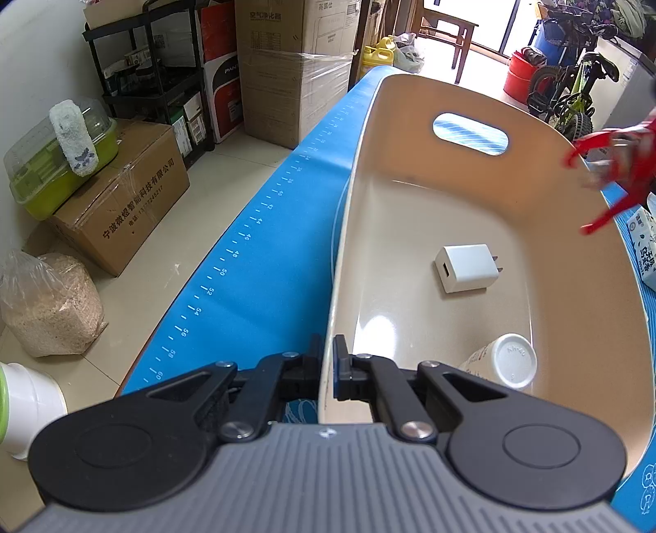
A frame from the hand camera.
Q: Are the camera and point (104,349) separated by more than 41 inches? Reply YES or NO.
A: NO
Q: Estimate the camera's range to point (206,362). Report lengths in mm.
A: 201
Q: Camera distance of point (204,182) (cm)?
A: 90.3
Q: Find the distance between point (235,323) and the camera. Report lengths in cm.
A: 21.8
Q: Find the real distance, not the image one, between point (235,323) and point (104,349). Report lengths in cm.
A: 65.0
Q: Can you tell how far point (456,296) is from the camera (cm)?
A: 24.4
